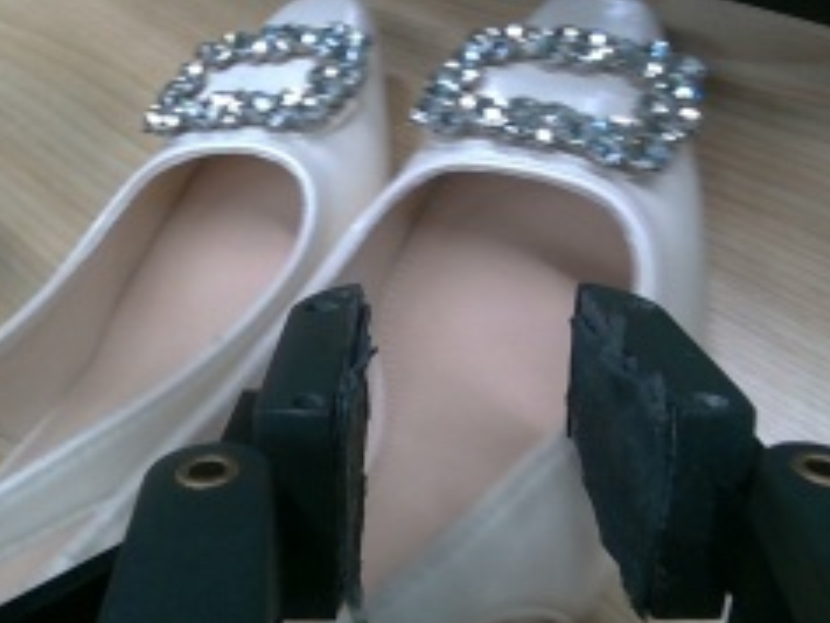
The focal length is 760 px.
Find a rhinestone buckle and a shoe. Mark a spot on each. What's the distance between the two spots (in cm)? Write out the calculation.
Rhinestone buckle: pixel (635, 141), depth ~ 14.7 cm
Shoe: pixel (541, 201), depth ~ 19.7 cm
Difference in the image plane ~ 1.1 cm
Depth difference = 19.7 - 14.7 = 5.0 cm
Total distance = sqrt(difference in the image plane**2 + depth difference**2) = sqrt(1.1**2 + 5.0**2) = 5.1 cm
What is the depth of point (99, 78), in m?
0.280
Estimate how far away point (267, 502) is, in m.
0.065
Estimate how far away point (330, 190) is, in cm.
17.0
